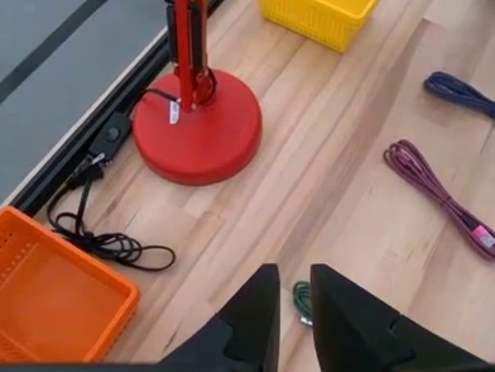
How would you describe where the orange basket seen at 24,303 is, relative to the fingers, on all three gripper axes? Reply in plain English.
Measured from the fingertips in the gripper frame, the orange basket seen at 24,303 lies 0.241 metres left, 0.161 metres down and 0.245 metres forward.

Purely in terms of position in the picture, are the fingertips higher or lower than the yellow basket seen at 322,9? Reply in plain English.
The fingertips are lower in the picture.

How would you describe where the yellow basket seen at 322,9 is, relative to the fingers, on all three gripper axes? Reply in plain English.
Measured from the fingertips in the gripper frame, the yellow basket seen at 322,9 lies 0.061 metres right, 0.117 metres up and 0.427 metres forward.

